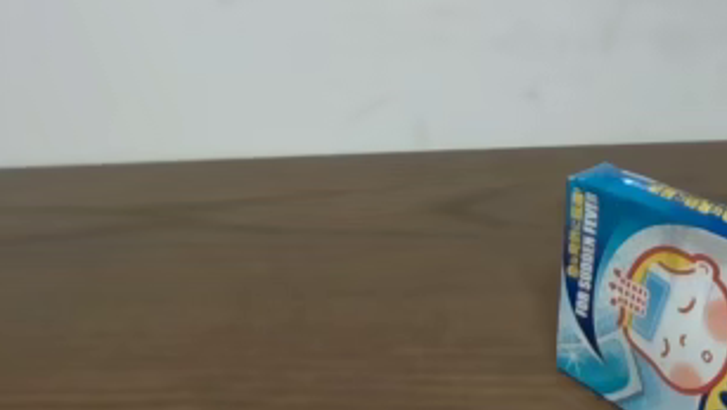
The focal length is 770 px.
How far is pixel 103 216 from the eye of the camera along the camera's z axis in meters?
0.589

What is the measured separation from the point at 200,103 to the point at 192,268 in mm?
168

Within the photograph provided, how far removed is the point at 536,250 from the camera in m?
0.467

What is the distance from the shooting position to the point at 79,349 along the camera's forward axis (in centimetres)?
43.9

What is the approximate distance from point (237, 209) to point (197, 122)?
0.099 m

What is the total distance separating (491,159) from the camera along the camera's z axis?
59.7 centimetres

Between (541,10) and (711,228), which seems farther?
(541,10)

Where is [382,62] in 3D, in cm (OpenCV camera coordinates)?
(1.6, -10.3, 57.9)

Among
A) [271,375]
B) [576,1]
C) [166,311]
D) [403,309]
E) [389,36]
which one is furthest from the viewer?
[389,36]

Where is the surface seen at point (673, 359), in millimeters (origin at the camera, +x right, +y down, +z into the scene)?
(127, 63, 298)

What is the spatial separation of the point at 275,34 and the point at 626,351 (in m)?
0.368

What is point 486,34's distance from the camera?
55.4 cm

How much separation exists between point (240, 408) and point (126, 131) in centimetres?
33.6

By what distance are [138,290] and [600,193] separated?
298 mm

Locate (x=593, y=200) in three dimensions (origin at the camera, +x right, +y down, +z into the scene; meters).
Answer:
(0.097, -0.002, 0.317)

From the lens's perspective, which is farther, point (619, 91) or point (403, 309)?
point (619, 91)

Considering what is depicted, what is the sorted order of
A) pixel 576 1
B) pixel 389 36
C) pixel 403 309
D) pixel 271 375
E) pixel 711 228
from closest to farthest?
pixel 711 228, pixel 271 375, pixel 403 309, pixel 576 1, pixel 389 36

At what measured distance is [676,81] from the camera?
0.543 meters

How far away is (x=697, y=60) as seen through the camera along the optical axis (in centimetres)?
53.3

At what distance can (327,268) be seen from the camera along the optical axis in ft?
1.585

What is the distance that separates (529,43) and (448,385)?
28.4 cm

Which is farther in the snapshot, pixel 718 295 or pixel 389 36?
pixel 389 36

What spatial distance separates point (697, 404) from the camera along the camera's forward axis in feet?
0.962
